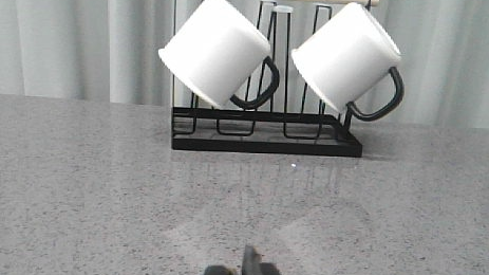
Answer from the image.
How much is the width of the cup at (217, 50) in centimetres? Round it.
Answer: approx. 12 cm
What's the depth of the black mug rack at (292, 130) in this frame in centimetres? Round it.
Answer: approx. 69 cm
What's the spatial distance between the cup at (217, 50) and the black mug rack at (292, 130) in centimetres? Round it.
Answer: approx. 20 cm
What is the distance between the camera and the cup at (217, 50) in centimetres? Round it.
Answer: approx. 53 cm
